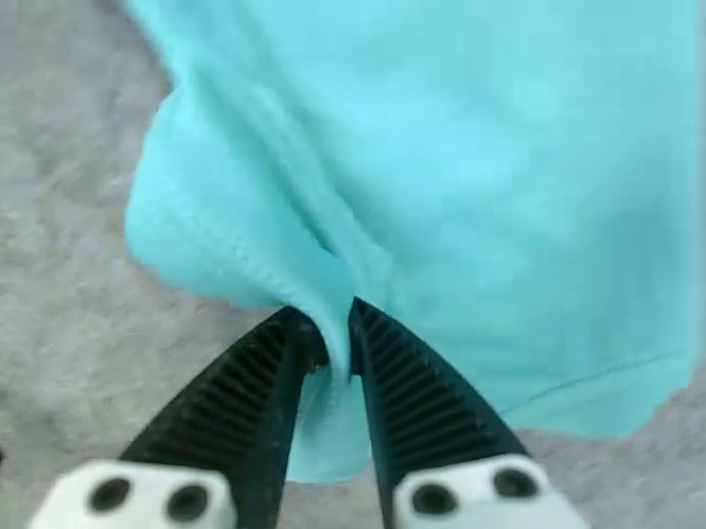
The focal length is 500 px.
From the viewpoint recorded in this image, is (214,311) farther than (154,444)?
Yes

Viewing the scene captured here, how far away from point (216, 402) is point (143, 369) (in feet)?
0.366

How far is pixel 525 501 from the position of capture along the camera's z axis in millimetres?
72

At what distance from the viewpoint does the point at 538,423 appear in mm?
193

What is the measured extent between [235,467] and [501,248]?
0.114m

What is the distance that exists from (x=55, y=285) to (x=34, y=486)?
4.17 inches

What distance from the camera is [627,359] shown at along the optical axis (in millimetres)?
185

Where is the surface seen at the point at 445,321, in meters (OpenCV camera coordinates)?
(0.034, 0.022, 0.175)

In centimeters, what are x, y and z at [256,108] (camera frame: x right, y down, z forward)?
(-2.6, -4.2, 14.2)

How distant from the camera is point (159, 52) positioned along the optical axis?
0.139 meters

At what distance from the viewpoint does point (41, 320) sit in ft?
0.591

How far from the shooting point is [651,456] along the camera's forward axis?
218mm

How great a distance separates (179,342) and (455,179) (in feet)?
0.377

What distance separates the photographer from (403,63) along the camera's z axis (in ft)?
0.462

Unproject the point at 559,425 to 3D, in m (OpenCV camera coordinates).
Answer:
(0.083, 0.065, 0.195)

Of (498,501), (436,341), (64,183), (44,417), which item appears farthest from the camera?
(44,417)

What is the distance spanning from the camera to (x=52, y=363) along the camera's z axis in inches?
7.44

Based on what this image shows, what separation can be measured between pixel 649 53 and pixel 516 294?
0.267 feet

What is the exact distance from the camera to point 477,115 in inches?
5.81

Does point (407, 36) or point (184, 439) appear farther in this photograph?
point (407, 36)

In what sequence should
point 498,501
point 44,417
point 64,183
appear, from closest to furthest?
point 498,501 → point 64,183 → point 44,417

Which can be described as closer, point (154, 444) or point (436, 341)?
point (154, 444)
